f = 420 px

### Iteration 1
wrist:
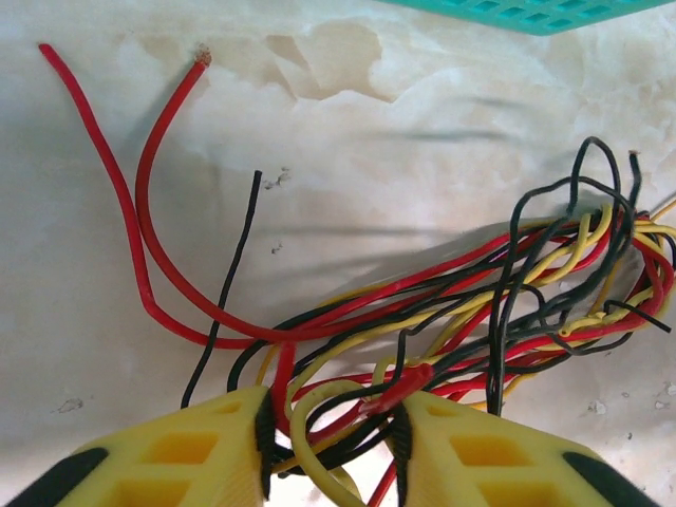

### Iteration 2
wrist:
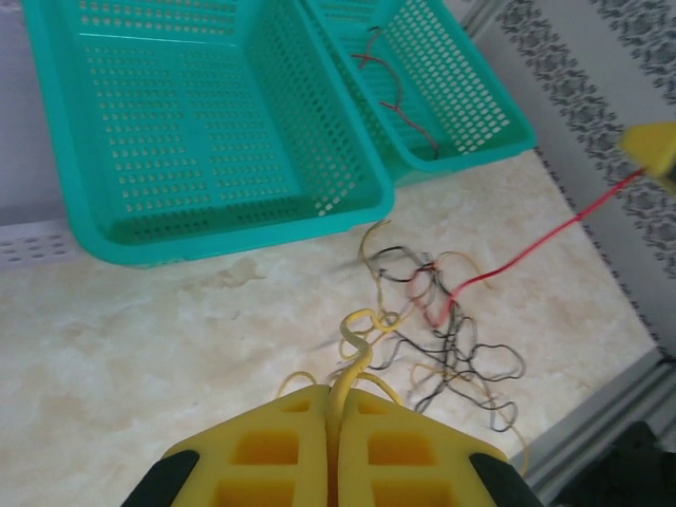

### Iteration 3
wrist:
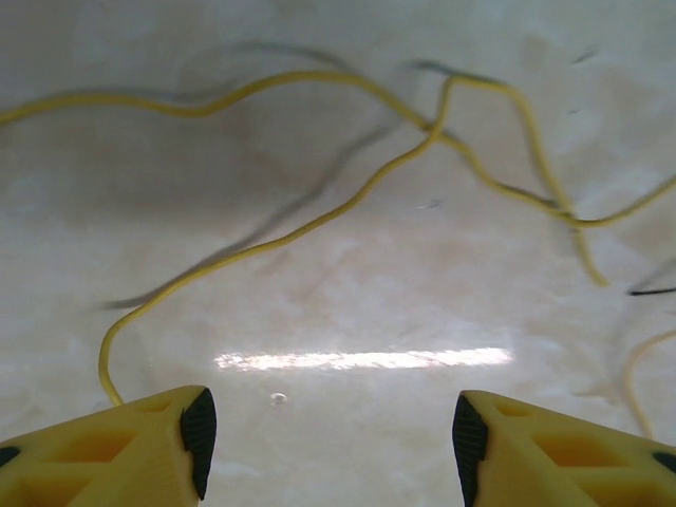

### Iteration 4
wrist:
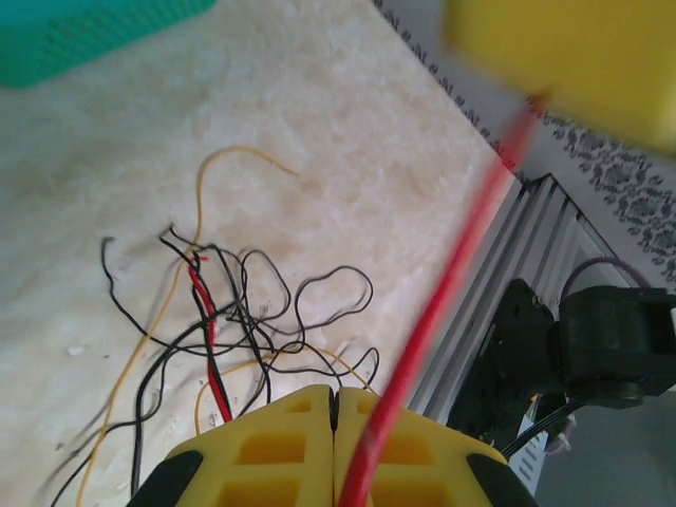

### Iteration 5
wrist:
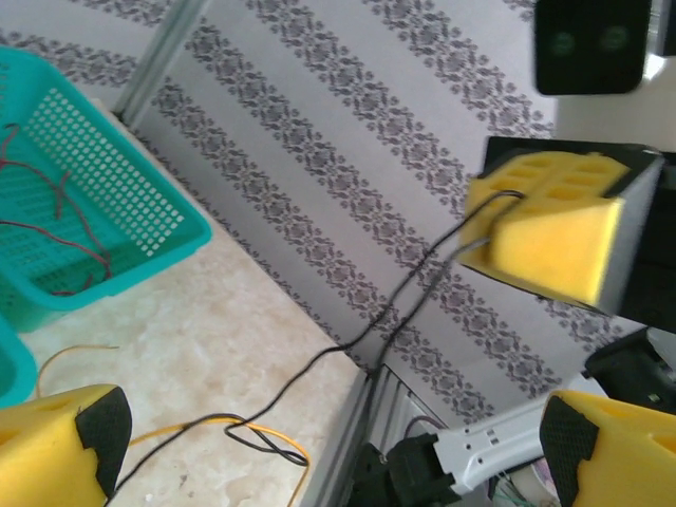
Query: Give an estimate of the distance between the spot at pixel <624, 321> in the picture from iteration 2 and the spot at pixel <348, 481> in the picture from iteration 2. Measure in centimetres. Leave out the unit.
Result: 72.9
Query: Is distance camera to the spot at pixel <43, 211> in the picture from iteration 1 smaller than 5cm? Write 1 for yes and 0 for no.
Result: 0
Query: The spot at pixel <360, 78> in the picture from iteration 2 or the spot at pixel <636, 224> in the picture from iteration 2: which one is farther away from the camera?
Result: spot at pixel <636, 224> in the picture from iteration 2
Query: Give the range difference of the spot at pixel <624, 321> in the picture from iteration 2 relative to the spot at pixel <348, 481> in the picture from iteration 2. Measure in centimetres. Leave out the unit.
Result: 57.2
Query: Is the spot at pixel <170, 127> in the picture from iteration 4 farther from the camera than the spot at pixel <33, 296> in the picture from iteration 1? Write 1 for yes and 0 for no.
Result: 1
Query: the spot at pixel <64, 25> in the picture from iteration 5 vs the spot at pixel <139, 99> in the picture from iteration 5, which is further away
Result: spot at pixel <139, 99> in the picture from iteration 5
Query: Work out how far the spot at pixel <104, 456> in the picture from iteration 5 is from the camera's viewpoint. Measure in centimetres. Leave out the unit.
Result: 8.6
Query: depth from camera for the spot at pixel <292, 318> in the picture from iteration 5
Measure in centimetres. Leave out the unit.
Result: 73.2
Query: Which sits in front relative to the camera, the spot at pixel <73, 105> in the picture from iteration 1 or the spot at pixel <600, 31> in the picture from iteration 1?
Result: spot at pixel <73, 105> in the picture from iteration 1
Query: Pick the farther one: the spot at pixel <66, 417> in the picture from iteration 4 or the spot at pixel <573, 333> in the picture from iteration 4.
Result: spot at pixel <573, 333> in the picture from iteration 4
